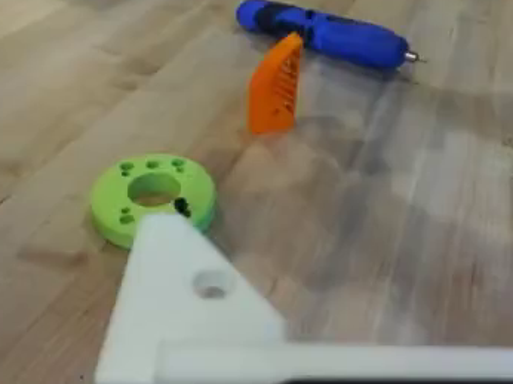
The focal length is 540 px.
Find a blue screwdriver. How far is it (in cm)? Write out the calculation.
Location: (362, 43)
Edges: (236, 12), (417, 57)
Size in the image = sqrt((417 - 236)^2 + (57 - 12)^2) = 187 px
Physical size: about 21.9 cm
Distance from the camera = focal length * physical size / size in the image = 540 * 21.9 / 187 = 63.2 cm
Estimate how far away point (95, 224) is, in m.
0.381
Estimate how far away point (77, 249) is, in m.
0.367
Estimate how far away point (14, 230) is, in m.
0.376
